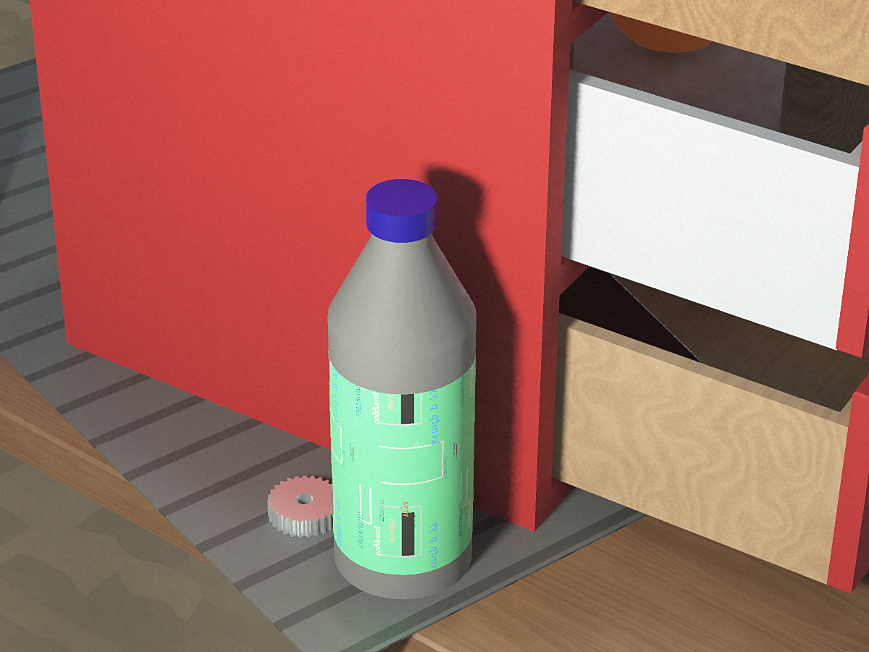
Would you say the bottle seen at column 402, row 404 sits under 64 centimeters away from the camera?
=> no
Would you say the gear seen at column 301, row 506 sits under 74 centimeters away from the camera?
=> no
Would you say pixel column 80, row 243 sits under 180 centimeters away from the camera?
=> yes
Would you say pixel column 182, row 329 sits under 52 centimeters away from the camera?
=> no
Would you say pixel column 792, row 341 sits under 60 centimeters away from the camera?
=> no
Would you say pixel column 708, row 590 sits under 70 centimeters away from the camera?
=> no
